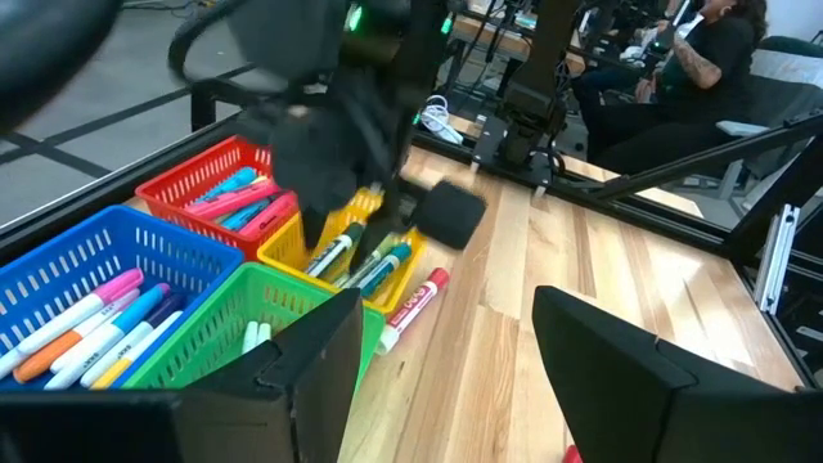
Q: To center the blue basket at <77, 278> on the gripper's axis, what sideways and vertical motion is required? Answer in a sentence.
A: Shift 25.5 centimetres to the left and 7.6 centimetres down.
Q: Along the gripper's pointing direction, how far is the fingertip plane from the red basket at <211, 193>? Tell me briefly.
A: 30.5 centimetres.
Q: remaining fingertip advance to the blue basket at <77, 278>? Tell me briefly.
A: Approx. 17.3 centimetres.
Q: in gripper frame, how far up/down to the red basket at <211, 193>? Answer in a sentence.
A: For the arm to point straight at the red basket at <211, 193>, its up/down shift in the end effector's frame is 4.6 centimetres down.
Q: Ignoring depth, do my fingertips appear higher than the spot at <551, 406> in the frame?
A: Yes.
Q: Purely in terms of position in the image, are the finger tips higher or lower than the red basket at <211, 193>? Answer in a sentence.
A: The finger tips are lower in the image.
